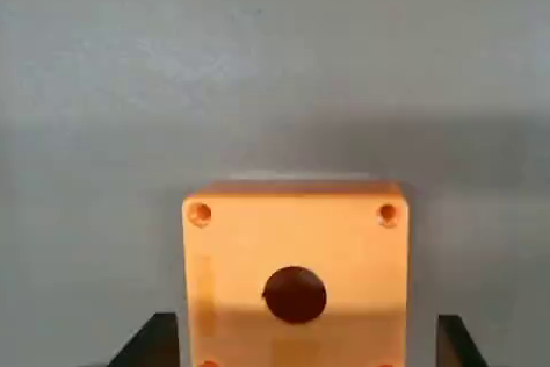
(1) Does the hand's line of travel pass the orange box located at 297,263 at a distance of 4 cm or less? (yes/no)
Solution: Yes
